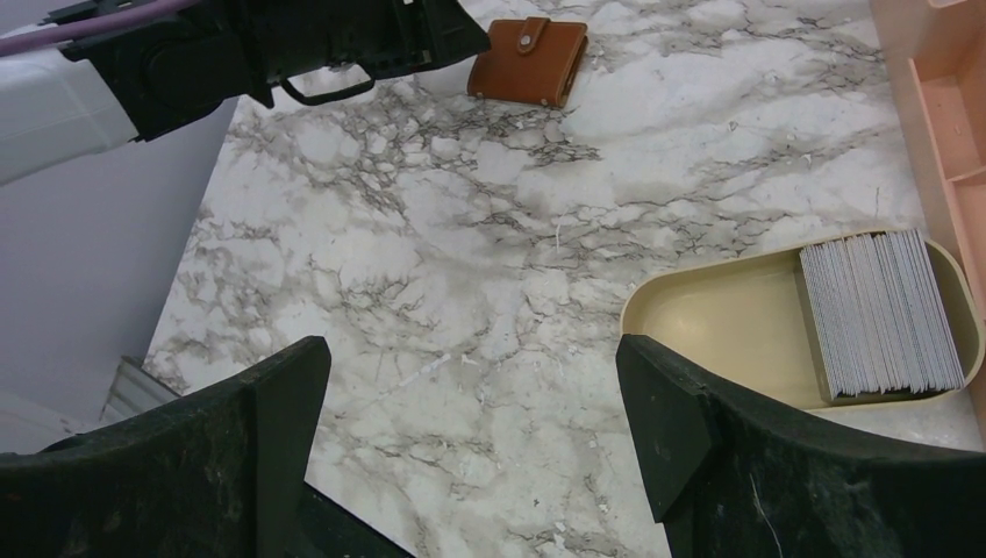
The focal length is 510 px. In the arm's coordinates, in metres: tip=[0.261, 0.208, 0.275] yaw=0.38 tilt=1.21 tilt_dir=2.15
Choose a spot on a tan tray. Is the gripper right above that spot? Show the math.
Tan tray: pixel (720, 310)
Where the gripper would land: (651, 391)
Error right in the picture ~ 0.054 m
Error up in the picture ~ 0.053 m
Picture right, in the arm's axes = (cos(yaw), sin(yaw)) = (cos(0.38), sin(0.38)) = (0.929, 0.371)
Picture up, in the arm's axes = (-sin(yaw), cos(yaw)) = (-0.371, 0.929)
Move = error right * picture right + error up * picture up = 0.054 * (0.929, 0.371) + 0.053 * (-0.371, 0.929) = (0.031, 0.069) m
New position = tip + move = (0.261, 0.208) + (0.031, 0.069) = (0.292, 0.277) m
Distance to move = sqrt(0.031**2 + 0.069**2) = 0.076 m
Lined up (within 0.02 m)? 0.076 >= 0.02, so no
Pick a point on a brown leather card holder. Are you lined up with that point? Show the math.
Brown leather card holder: pixel (524, 70)
Where the gripper would land: (651, 391)
Error right in the picture ~ -0.081 m
Error up in the picture ~ 0.291 m
Picture right, in the arm's axes = (cos(yaw), sin(yaw)) = (cos(0.38), sin(0.38)) = (0.929, 0.371)
Picture up, in the arm's axes = (-sin(yaw), cos(yaw)) = (-0.371, 0.929)
Move = error right * picture right + error up * picture up = -0.081 * (0.929, 0.371) + 0.291 * (-0.371, 0.929) = (-0.183, 0.240) m
New position = tip + move = (0.261, 0.208) + (-0.183, 0.240) = (0.078, 0.448) m
Distance to move = sqrt((-0.183)**2 + 0.240**2) = 0.302 m
Lined up (within 0.02 m)? 0.302 >= 0.02, so no
